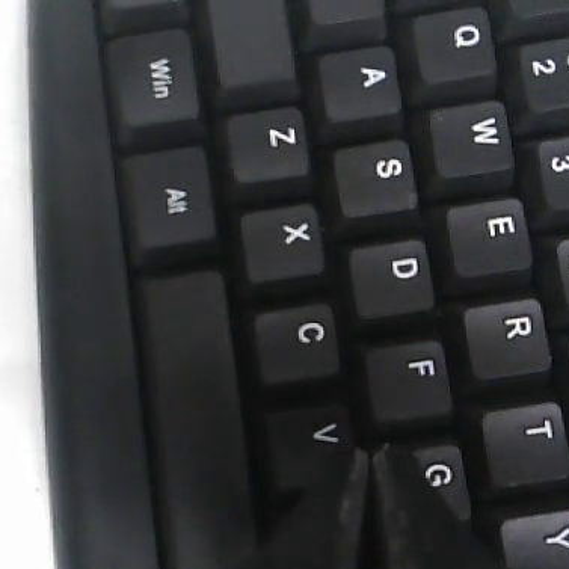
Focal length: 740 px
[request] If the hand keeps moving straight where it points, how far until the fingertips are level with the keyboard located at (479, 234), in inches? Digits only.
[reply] 1.3
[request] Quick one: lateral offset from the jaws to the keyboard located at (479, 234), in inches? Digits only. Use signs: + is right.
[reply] +0.8
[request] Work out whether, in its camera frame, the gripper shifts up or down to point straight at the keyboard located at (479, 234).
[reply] up
